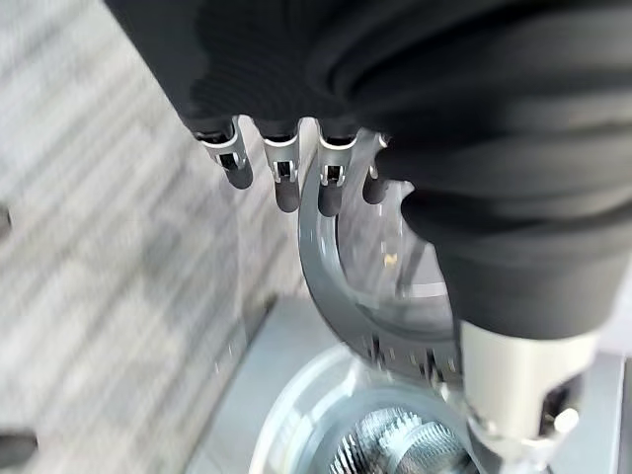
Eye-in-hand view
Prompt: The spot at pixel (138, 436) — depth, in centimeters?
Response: 61.7 centimeters

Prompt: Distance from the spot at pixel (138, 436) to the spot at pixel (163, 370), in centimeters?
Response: 13.1 centimeters

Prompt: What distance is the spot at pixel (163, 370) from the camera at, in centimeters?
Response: 63.9 centimeters

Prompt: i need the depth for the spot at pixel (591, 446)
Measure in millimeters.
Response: 332 millimeters

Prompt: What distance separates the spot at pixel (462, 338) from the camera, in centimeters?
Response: 8.2 centimeters

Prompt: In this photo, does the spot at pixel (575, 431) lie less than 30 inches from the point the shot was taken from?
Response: yep

